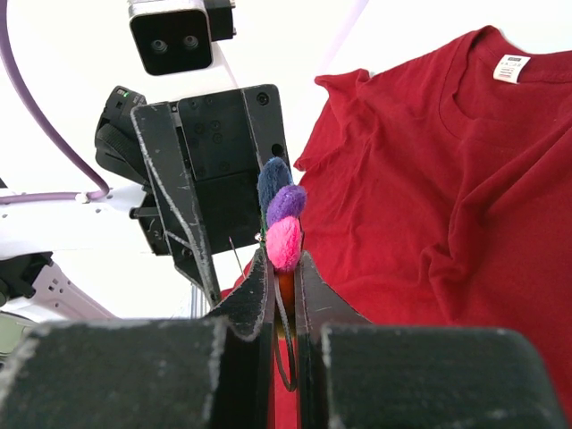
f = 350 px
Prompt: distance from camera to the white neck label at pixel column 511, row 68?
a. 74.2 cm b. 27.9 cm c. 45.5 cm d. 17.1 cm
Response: b

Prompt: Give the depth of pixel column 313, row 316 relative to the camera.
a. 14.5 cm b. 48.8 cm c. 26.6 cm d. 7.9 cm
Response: d

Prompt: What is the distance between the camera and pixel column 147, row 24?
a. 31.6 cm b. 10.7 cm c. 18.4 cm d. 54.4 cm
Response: c

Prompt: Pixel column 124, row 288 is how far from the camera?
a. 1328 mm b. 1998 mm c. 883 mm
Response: c

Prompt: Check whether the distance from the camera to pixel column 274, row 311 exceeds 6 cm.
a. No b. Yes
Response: b

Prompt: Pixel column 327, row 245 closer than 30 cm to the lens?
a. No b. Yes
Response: a

